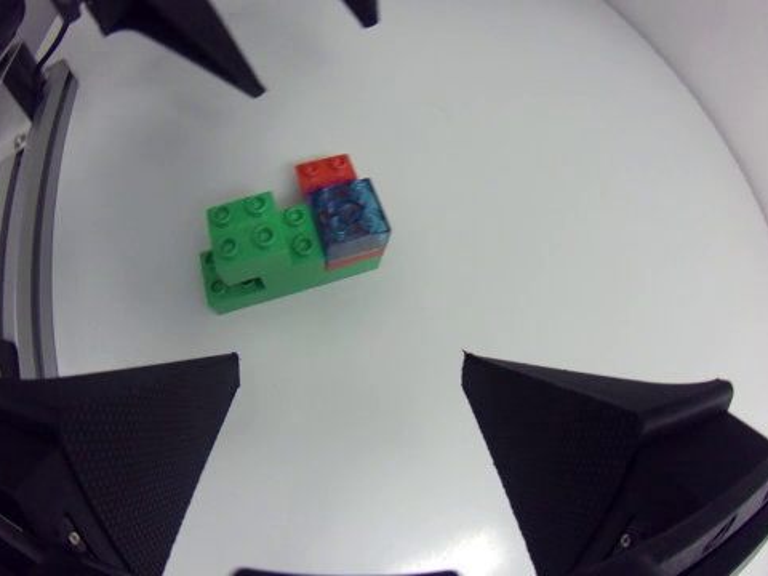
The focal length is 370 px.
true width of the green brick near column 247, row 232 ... 31 mm.
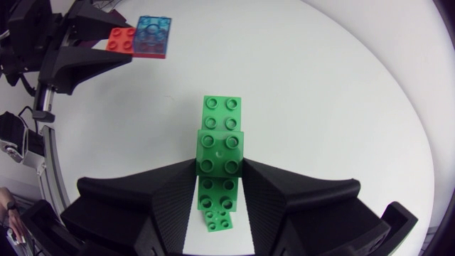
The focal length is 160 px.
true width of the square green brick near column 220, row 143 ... 31 mm.
